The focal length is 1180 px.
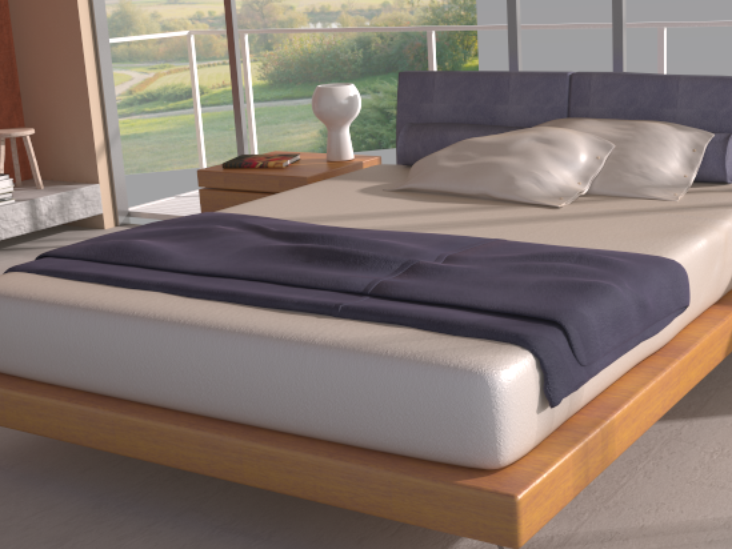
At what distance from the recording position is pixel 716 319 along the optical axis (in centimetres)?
359

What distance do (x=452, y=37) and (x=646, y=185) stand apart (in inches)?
840

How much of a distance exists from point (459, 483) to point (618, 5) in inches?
121

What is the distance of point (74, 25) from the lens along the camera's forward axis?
677cm

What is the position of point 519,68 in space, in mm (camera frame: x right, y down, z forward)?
(700, -940, 5357)

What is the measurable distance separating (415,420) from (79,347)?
1070mm

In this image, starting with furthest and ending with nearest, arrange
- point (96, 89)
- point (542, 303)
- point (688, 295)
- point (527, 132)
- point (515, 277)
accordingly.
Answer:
point (96, 89), point (527, 132), point (688, 295), point (515, 277), point (542, 303)

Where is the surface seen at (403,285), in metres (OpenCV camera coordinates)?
(0.10, 0.03, 3.07)

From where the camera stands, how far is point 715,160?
4269 mm

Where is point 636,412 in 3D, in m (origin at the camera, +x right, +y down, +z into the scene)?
(0.70, 0.36, 3.02)

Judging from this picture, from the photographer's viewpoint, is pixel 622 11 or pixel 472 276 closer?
pixel 472 276

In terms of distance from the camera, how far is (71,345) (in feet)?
10.7

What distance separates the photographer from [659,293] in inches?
124

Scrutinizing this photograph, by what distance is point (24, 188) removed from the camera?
696 centimetres

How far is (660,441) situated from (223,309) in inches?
53.7

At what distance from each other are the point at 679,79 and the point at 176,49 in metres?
20.0

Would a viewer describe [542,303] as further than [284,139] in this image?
No

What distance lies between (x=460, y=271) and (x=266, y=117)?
70.4ft

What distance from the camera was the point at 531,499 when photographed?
100 inches

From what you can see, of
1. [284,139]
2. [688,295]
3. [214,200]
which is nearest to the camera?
[688,295]

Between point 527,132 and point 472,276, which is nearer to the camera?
point 472,276

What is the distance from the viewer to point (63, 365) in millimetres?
3311

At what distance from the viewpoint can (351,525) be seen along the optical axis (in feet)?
10.2
